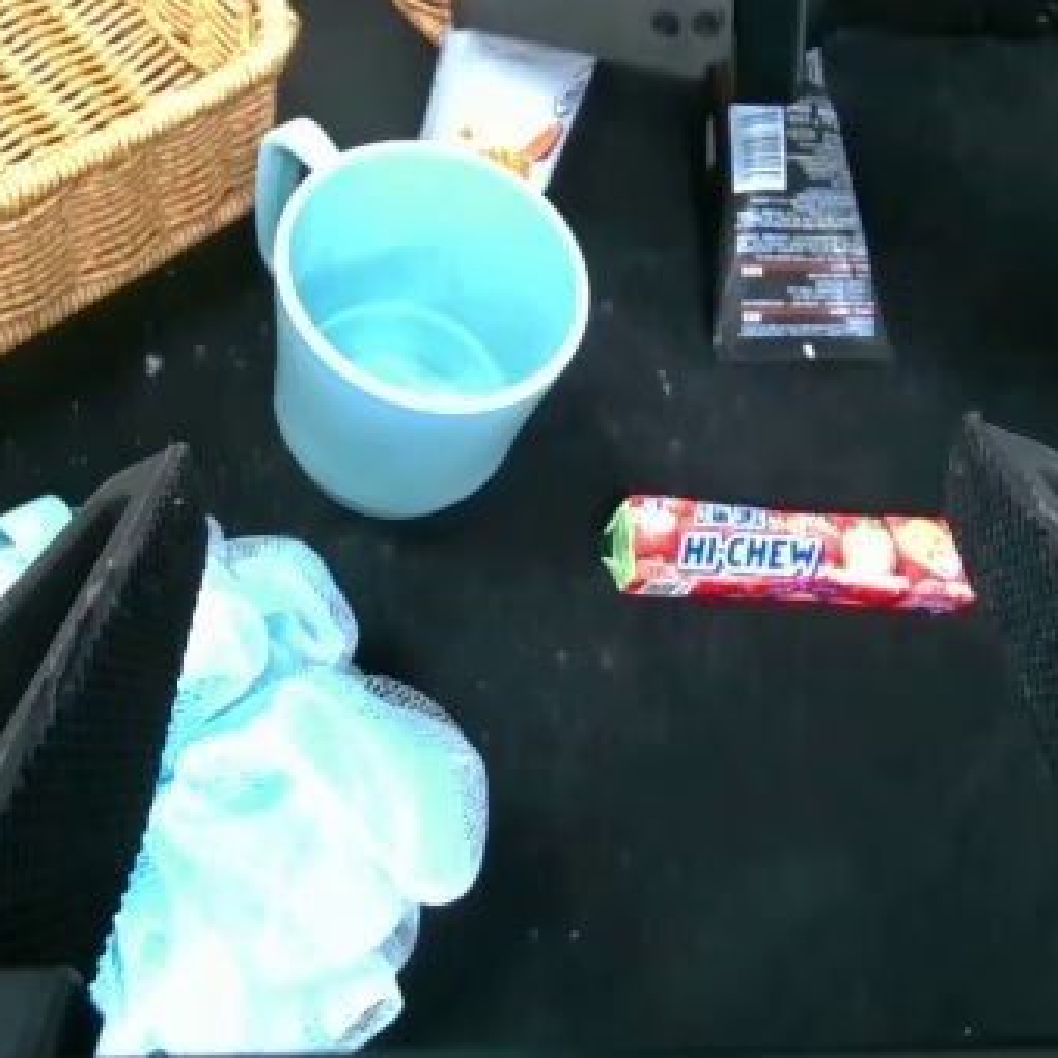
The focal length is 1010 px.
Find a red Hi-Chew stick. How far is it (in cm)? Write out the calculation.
Pixel: (695, 549)
Edge pixels: (787, 600), (792, 516)
Apparent size = √((792 − 787)² + (600 − 516)²) = 84 px
True size ≈ 2.8 cm
Distance from the camera = focal length × true size / apparent size = 1010 × 2.8 / 84 = 33.7 cm
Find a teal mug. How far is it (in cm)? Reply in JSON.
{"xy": [421, 253], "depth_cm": 29.2}
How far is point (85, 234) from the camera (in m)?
0.296
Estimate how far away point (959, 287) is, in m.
0.416
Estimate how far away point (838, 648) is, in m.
0.338
